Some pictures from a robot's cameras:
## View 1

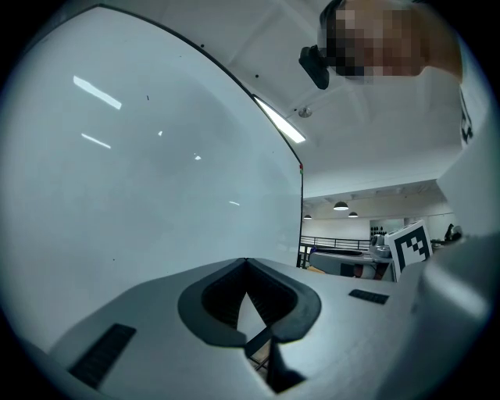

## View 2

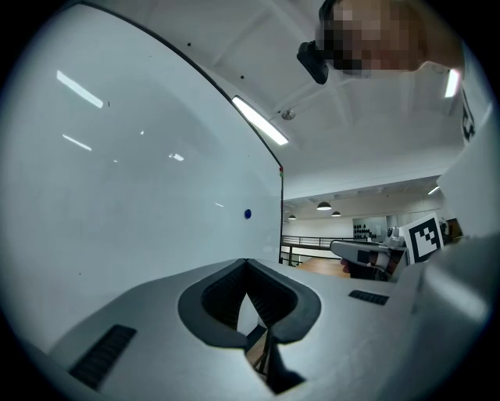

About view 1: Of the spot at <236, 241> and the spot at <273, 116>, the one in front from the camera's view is the spot at <236, 241>.
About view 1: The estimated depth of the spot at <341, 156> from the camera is eight feet.
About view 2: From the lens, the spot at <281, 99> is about six feet away.
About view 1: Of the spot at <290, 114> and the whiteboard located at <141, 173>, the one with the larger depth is the spot at <290, 114>.
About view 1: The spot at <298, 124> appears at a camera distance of eight feet.
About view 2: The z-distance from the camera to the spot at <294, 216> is twenty-two feet.
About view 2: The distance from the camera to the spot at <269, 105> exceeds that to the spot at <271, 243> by five feet.
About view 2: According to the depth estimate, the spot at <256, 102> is seven feet from the camera.
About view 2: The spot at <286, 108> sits seven feet from the camera.
